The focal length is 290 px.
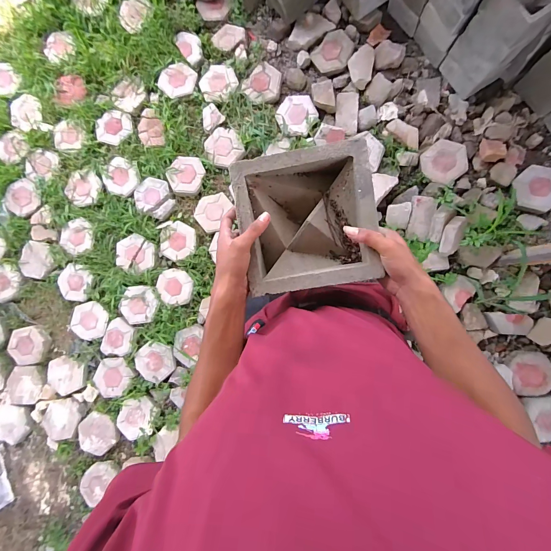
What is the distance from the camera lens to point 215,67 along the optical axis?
1592mm

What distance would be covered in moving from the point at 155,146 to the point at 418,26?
56.21 inches

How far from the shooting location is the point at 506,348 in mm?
1431

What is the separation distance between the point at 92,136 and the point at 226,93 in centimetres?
78.5

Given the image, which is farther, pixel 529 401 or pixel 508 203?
pixel 529 401

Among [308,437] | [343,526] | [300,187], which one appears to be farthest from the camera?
[300,187]

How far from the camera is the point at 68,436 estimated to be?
1503 mm

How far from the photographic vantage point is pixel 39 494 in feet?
5.066

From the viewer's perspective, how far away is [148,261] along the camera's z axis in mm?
1571

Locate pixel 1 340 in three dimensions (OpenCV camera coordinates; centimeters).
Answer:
(-148.3, 35.0, 159.2)

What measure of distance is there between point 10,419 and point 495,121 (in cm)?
288.9

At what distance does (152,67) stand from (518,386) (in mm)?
2477

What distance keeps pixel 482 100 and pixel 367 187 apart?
1531 mm

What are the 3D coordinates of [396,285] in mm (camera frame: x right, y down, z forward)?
(177, 14, 432)

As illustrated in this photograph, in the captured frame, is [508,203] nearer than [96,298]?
Yes

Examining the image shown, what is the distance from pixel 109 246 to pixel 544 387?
2277mm

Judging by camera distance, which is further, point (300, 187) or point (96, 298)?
point (96, 298)

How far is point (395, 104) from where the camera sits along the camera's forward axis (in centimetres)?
146.7

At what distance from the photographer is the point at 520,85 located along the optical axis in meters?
1.379

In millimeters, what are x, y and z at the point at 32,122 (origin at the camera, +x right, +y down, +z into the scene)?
(-1364, -861, 1650)

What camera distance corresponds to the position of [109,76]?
1.624m

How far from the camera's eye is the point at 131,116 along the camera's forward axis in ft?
5.334

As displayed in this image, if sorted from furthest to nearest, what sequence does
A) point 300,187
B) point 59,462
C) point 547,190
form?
point 59,462, point 547,190, point 300,187
